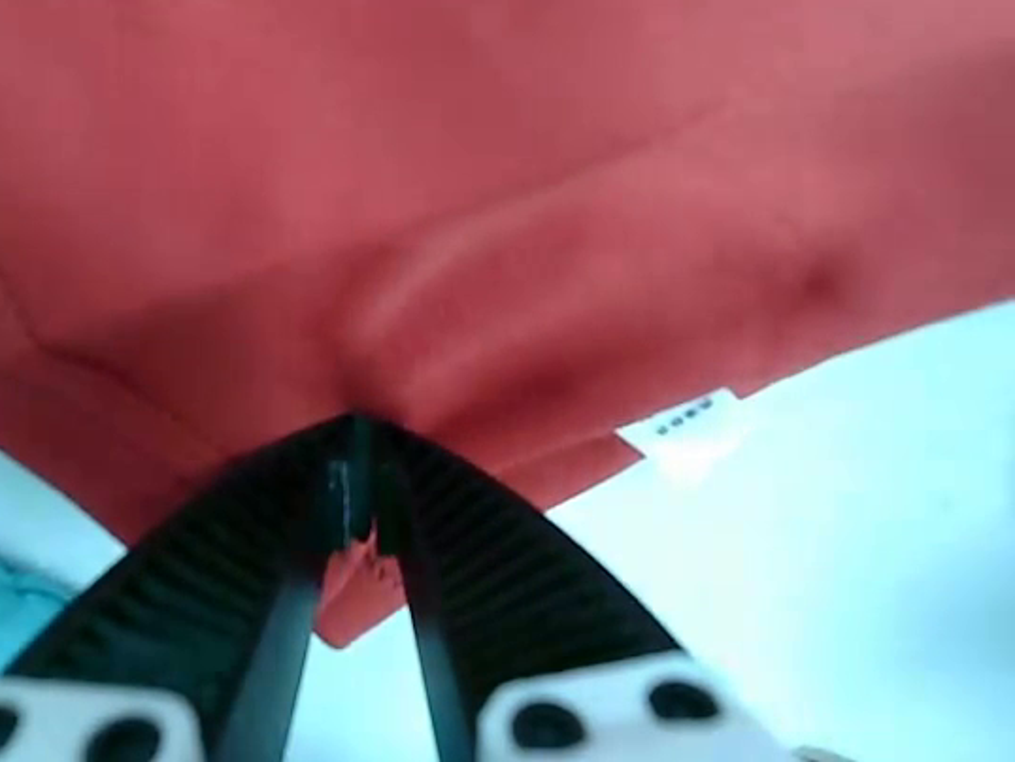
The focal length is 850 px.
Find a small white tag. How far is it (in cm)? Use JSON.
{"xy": [689, 436], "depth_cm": 11.7}
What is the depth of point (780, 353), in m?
0.113
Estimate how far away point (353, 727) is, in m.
0.147
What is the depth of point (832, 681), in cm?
15.0
